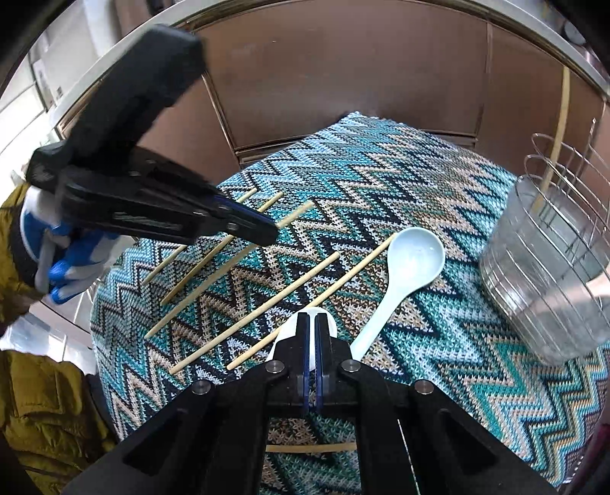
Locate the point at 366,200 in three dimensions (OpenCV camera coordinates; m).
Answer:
(0.062, -0.066, 0.251)

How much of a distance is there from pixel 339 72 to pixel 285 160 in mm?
215

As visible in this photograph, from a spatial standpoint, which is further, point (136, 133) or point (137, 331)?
point (137, 331)

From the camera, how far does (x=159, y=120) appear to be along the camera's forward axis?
14.64 inches

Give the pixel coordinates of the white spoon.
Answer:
[288, 329]

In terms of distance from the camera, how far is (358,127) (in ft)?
1.196

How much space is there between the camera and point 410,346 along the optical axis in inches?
6.22

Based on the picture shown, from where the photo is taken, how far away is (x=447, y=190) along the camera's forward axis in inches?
9.54

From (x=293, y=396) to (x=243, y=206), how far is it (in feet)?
0.432

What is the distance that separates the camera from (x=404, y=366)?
15.0 cm

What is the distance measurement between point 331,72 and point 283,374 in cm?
46.1

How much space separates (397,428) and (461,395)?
0.126 meters

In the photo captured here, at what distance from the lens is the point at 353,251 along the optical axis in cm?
21.6

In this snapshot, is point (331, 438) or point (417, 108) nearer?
point (331, 438)

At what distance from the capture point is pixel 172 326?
0.199 meters

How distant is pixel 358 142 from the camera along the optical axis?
0.331 metres

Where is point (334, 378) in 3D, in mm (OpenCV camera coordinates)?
(9, 43, 77)

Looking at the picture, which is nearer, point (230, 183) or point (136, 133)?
point (136, 133)
